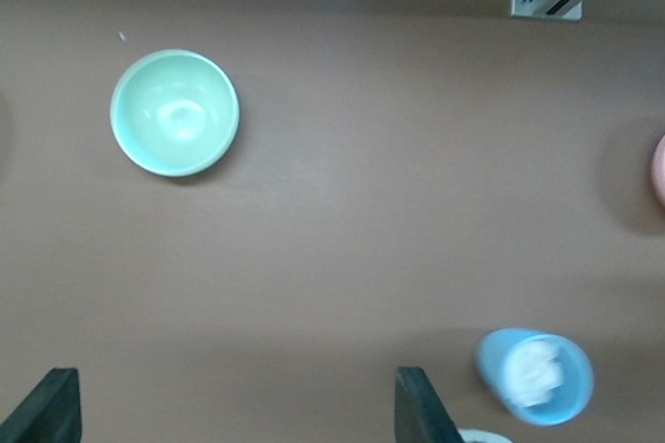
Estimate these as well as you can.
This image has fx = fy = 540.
The estimated depth of the blue cup at x=546, y=395 from the camera is 0.519 m.
Width-wise, the blue cup at x=546, y=395 comes in at 0.099 m.
